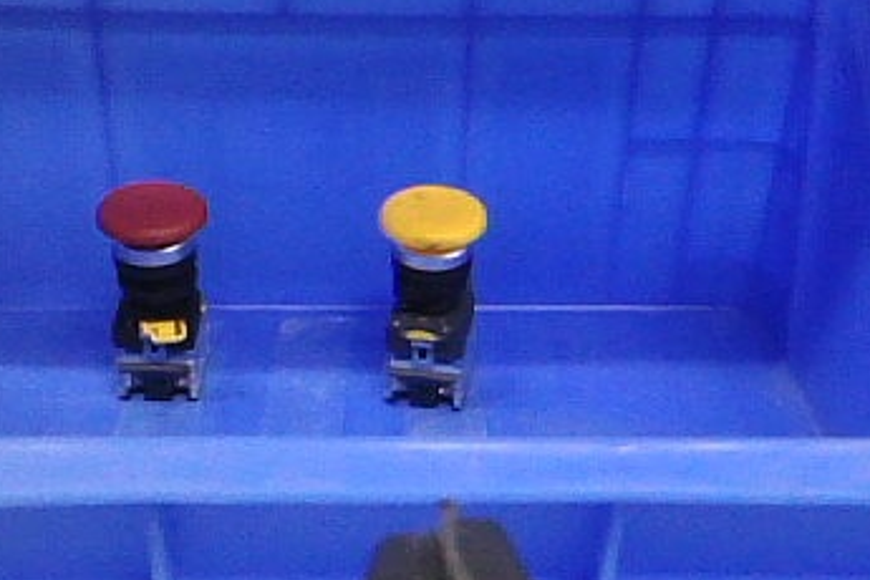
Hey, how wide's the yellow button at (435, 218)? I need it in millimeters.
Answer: It measures about 36 millimeters.
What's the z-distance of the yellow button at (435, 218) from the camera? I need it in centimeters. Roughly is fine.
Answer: Maybe 41 centimeters.
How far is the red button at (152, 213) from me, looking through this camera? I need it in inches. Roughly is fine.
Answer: Its depth is about 16 inches.
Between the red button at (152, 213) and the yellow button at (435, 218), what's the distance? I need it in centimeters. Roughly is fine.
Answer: I'd say 9 centimeters.
